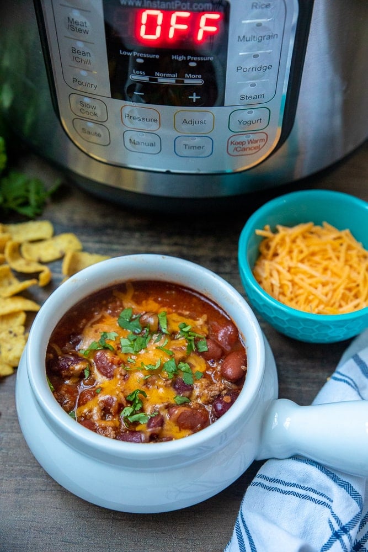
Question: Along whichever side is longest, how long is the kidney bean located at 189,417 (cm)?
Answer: 1.9 centimetres

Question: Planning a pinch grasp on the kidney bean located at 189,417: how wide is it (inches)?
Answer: 0.4 inches

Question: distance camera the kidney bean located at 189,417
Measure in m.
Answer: 0.416 metres

